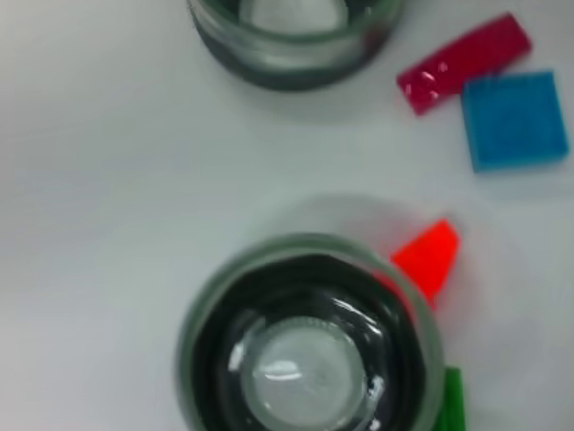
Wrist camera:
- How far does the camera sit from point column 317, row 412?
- 29.8 cm
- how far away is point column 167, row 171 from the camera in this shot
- 32.7 cm
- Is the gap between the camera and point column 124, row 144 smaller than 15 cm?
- no
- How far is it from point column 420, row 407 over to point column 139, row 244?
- 12.2 cm
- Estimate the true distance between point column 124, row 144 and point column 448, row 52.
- 13.6 cm
